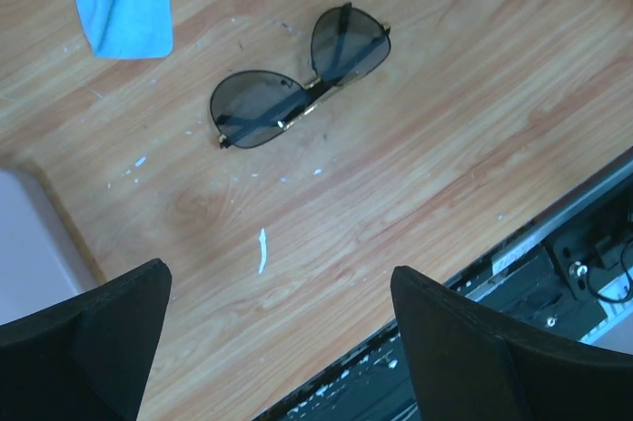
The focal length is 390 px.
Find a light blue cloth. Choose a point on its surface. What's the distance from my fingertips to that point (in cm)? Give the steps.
Where the fingertips would meet: pixel (277, 270), depth ≈ 14.9 cm
Light blue cloth: pixel (126, 24), depth ≈ 25.1 cm
Forward = object depth − fingertip depth = 25.1 − 14.9 = 10.2 cm
Right of the fingertips ≈ -9.8 cm
Down from the fingertips ≈ -14.6 cm
Straight-line distance = √(forward² + right² + down²) = √(10.2² + (-9.8)² + (-14.6)²) = 20.3 cm
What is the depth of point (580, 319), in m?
0.35
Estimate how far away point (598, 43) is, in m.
0.32
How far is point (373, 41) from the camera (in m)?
0.28
